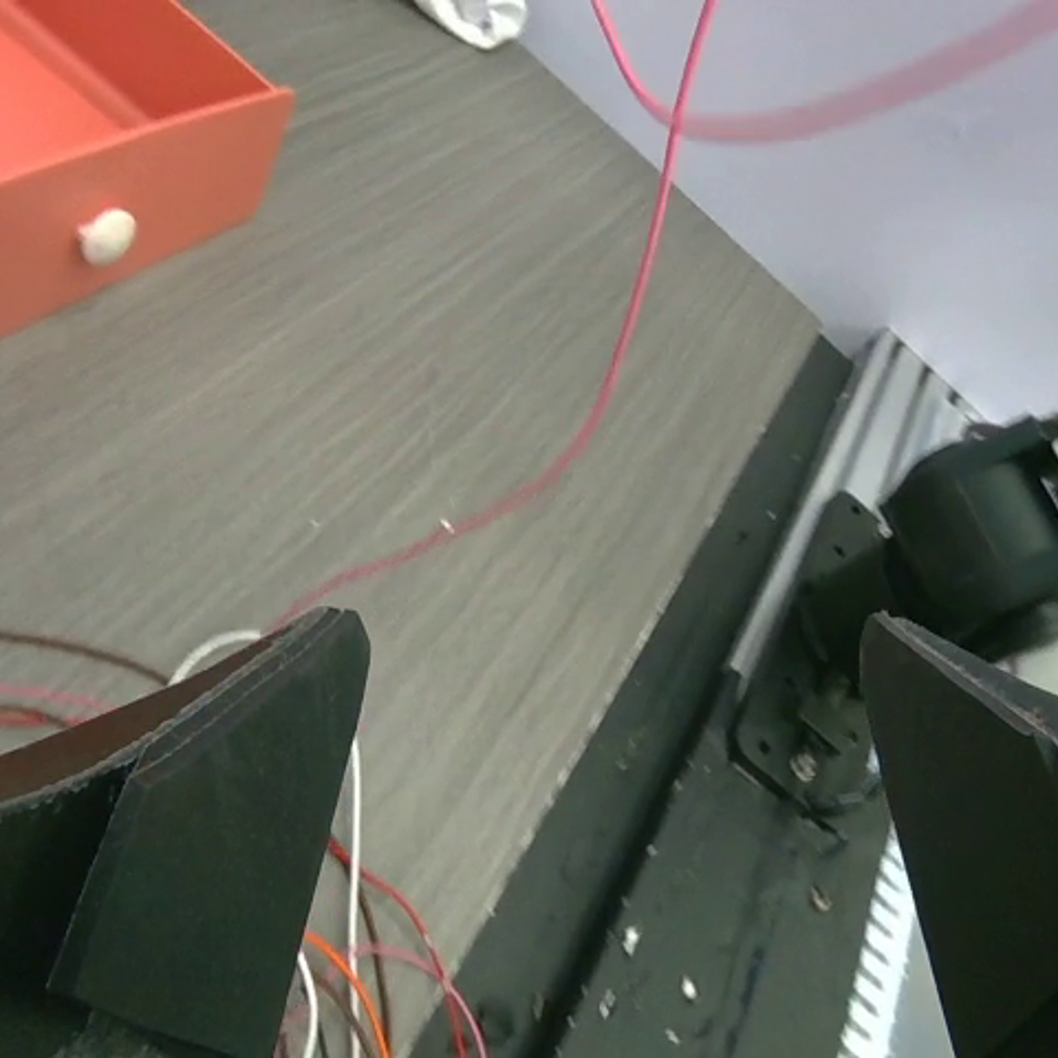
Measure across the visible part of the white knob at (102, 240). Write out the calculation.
Physical size: about 2.1 cm
Edge pixels: (82, 254), (135, 219)
Apparent size = sqrt((135 - 82)^2 + (254 - 219)^2) = 64 px
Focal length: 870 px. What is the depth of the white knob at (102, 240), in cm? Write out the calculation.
Depth = focal length * physical size / apparent size = 870 * 2.1 / 64 = 28.5 cm
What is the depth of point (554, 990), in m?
0.294
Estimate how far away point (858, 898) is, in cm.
36.9
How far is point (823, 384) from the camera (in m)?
0.606
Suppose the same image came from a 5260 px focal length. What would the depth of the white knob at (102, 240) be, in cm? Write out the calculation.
Depth = focal length * physical size / apparent size = 5260 * 2.1 / 64 = 172.6 cm
